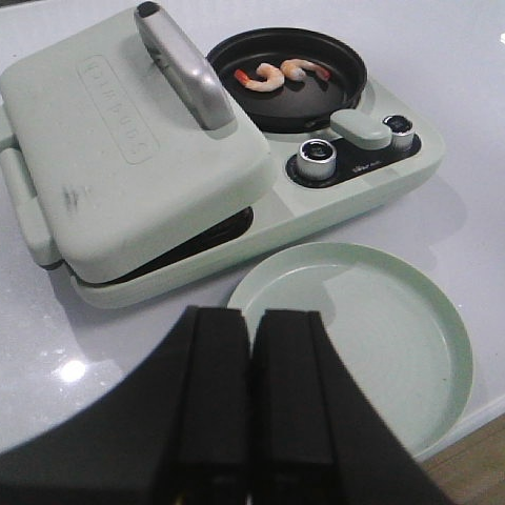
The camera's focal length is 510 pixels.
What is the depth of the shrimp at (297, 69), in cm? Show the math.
Physical size ≈ 4.9 cm
Opposite edges: (281, 69), (326, 69)
Apparent size = 326 − 281 = 45 px
Distance = focal length × physical size / apparent size = 510 × 4.9 / 45 = 55.5 cm
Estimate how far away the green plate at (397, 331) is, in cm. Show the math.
Physical size ≈ 17.7 cm
Opposite edges: (272, 255), (466, 400)
Apparent size = √((466 − 272)² + (400 − 255)²) = 242 px
Distance = focal length × physical size / apparent size = 510 × 17.7 / 242 = 37.3 cm
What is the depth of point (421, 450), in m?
0.34
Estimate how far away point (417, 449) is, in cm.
33.9
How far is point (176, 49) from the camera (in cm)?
37.4
